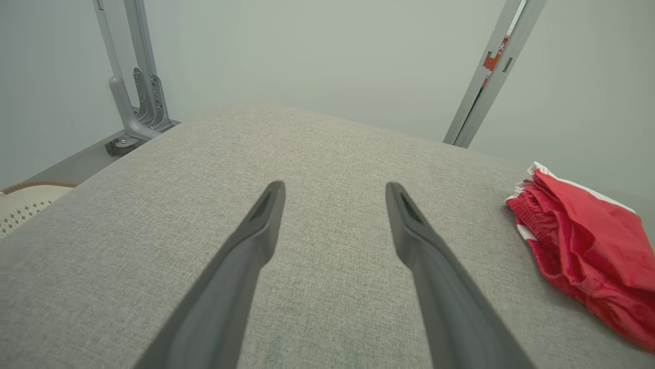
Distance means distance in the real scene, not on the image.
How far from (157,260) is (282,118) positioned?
0.289 metres

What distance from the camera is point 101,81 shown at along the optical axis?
698mm

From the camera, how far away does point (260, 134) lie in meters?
0.359

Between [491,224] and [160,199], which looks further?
[491,224]

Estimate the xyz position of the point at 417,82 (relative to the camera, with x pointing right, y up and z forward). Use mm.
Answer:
(243, 248, 665)

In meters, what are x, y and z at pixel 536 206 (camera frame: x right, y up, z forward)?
(0.207, -0.031, 0.240)

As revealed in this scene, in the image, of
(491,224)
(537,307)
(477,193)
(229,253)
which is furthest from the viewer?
(477,193)

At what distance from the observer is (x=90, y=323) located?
0.503 feet

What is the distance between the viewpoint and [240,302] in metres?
0.064

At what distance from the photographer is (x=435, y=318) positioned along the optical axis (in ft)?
0.201

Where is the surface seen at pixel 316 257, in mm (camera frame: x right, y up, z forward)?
(-8, -68, 208)

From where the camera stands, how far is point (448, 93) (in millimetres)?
659

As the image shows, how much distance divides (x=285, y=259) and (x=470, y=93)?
669 mm

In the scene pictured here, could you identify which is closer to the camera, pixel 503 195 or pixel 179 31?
pixel 503 195

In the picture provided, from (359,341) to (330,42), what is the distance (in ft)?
2.232

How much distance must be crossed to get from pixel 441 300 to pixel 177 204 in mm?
245

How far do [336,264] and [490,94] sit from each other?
665 millimetres

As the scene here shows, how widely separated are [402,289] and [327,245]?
0.070 m

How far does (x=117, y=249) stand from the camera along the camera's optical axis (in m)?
0.194

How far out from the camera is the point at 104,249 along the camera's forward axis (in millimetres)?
193

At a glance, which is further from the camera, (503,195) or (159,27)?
(159,27)

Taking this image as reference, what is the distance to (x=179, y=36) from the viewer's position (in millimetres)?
749

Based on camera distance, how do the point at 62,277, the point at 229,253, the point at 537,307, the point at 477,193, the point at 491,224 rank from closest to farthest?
the point at 229,253 → the point at 62,277 → the point at 537,307 → the point at 491,224 → the point at 477,193
